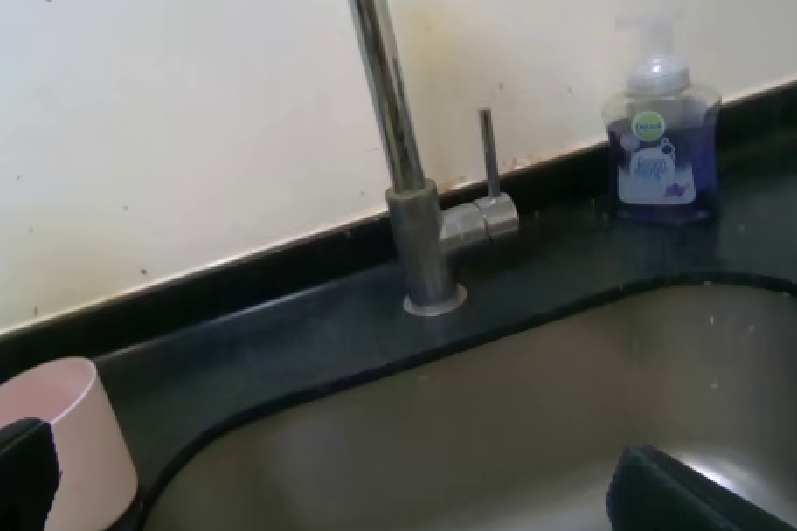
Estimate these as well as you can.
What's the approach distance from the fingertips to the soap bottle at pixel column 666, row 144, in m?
0.336
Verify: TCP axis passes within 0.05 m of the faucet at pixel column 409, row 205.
no
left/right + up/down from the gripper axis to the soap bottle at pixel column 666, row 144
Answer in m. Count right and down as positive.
[+0.234, +0.043]
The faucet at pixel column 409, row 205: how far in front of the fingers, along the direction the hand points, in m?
0.281
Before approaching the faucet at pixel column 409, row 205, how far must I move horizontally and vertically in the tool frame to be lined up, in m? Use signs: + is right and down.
[+0.045, +0.069]
